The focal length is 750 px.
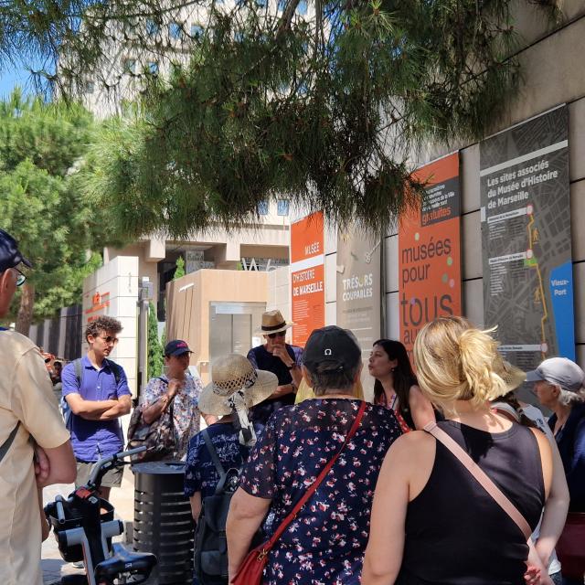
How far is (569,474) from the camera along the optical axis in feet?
11.9

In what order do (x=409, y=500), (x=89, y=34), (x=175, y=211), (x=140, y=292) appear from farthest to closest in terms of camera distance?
1. (x=140, y=292)
2. (x=175, y=211)
3. (x=89, y=34)
4. (x=409, y=500)

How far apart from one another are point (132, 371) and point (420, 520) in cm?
2530

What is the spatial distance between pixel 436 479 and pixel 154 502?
9.81 ft

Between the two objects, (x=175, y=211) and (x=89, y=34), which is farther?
(x=175, y=211)

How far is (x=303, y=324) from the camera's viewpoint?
31.7 ft

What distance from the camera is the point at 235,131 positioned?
4375mm

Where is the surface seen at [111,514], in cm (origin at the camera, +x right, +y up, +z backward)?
(-86, -106, -358)

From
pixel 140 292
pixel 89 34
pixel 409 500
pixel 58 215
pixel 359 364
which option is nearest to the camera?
pixel 409 500

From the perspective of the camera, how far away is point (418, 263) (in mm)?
6789

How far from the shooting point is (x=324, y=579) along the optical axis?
7.79 feet

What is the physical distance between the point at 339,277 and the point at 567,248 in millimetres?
3898

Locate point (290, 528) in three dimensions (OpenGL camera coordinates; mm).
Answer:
(-7, -765, -2428)

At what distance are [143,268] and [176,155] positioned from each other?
31.2m

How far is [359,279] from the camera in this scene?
799 centimetres

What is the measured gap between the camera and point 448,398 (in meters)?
2.10

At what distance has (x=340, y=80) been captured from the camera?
13.7ft

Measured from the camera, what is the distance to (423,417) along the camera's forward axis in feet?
15.6

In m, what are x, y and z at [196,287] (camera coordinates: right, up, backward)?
(-3.52, 0.19, -27.61)

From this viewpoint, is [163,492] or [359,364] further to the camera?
[163,492]

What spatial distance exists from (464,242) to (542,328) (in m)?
1.23

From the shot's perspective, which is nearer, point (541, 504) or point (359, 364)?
point (541, 504)

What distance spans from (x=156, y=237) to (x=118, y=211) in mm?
390
